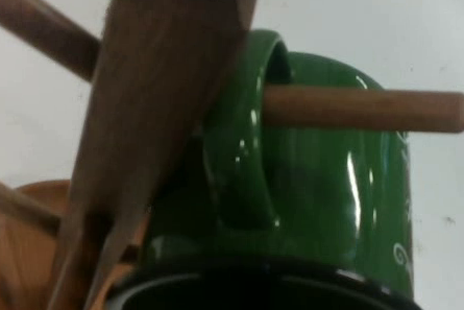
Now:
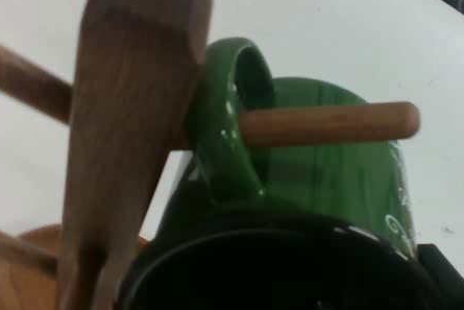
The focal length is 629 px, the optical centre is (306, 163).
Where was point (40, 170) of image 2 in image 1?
[42, 124]
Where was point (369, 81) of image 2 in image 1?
[381, 63]
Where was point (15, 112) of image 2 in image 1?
[20, 62]
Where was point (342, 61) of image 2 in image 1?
[356, 39]
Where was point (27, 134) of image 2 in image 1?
[31, 85]
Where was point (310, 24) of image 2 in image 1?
out of view
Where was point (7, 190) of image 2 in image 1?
[8, 141]
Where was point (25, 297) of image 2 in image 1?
[20, 252]
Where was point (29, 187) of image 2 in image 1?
[30, 140]
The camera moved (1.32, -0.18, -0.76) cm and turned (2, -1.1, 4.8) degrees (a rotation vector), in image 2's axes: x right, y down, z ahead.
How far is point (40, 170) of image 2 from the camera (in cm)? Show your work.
Same point in image 1: (42, 124)
Lens distortion: small
Corrected for the turn = (42, 124) rotated by (-2, 1.1, -4.8) degrees = (55, 168)
Disparity in x = 55 - 40 = 15 px
Pixels from centre = 55 - 306 = -251 px
Depth = (focal length * move right - pixels from centre * move ahead) / disparity = (629 * 1.32 - (-251) * (-0.76)) / 15 = (830.28 - 190.76) / 15 = 639.52 / 15 = 42.6 cm
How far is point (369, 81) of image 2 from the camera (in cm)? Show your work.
Same point in image 1: (381, 63)
Lens distortion: small
Corrected for the turn = (381, 63) rotated by (-2, 1.1, -4.8) degrees = (385, 79)
Disparity in x = 385 - 369 = 16 px
Pixels from centre = 385 - 306 = 79 px
Depth = (focal length * move right - pixels from centre * move ahead) / disparity = (629 * 1.32 - 79 * (-0.76)) / 16 = (830.28 - (-60.04)) / 16 = 890.32 / 16 = 55.6 cm
